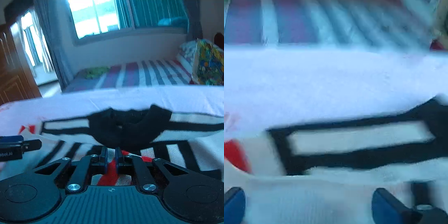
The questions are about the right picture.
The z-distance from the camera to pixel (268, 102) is 9.9 in.
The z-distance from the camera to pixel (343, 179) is 7.4 in.
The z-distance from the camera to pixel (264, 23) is 44.1 in.
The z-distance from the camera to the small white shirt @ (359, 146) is 8.4 in.
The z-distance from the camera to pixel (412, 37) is 45.5 in.
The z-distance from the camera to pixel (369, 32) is 44.9 in.
